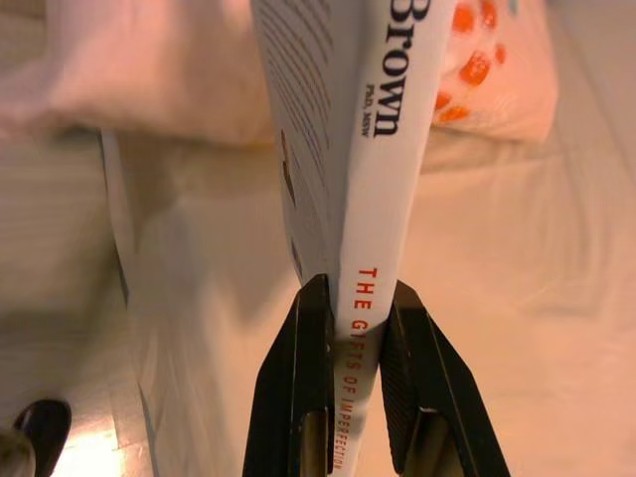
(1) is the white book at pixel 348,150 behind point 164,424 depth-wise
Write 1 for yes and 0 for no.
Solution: 0
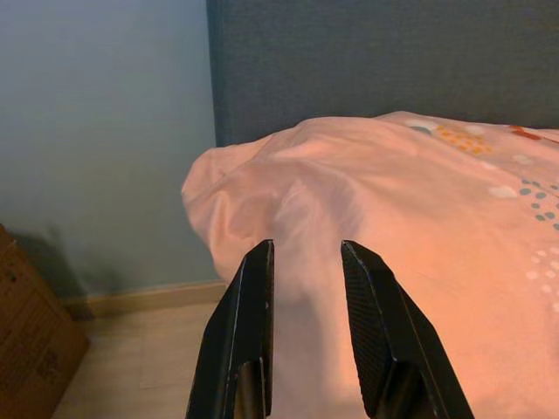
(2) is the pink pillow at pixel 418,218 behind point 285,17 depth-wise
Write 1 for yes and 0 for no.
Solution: 0
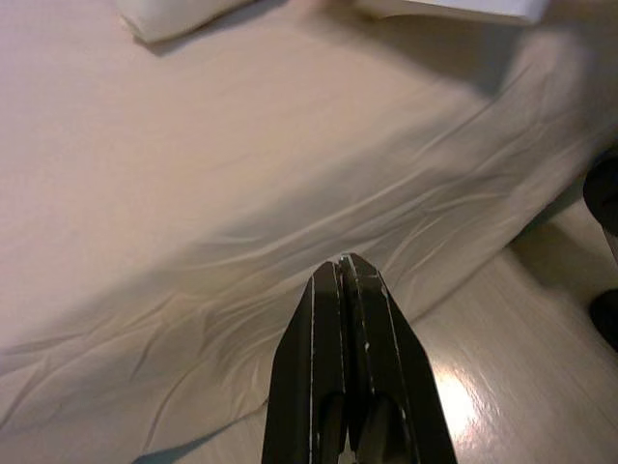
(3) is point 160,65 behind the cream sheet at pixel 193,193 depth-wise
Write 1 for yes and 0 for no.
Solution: 1
